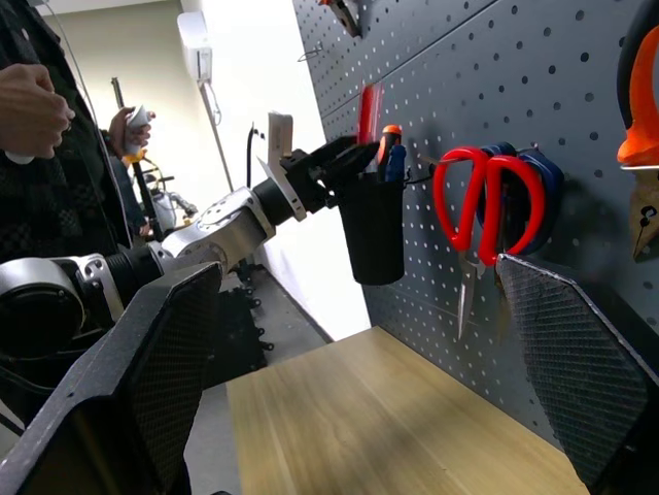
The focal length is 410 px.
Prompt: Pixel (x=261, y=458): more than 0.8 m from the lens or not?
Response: Nope.

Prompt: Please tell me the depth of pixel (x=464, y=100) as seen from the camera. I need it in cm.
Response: About 36.2 cm.

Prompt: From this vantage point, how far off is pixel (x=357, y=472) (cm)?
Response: Maybe 42.0 cm.

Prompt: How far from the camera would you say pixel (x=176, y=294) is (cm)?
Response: About 7.6 cm.

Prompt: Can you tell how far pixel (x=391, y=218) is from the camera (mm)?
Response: It's roughly 428 mm from the lens.

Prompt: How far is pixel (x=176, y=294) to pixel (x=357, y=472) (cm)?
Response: About 41.7 cm.

